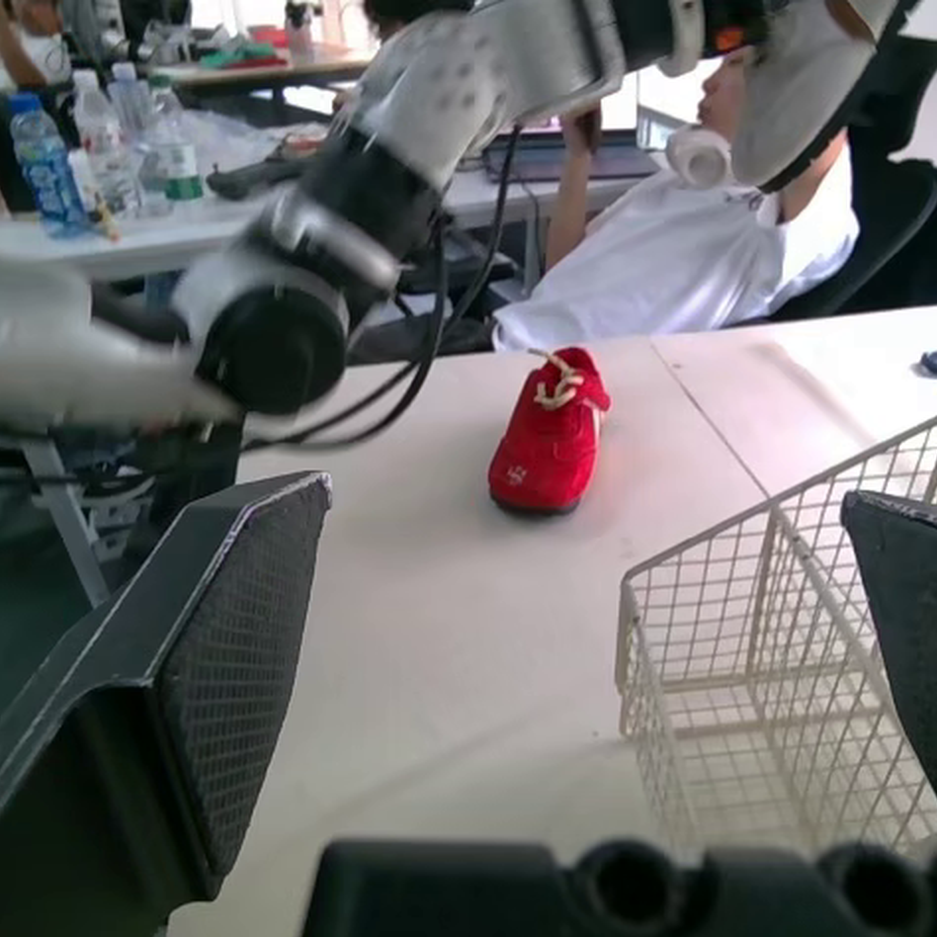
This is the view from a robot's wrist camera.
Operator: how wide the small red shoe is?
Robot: 2.6 inches
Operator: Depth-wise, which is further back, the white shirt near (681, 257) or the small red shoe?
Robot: the white shirt
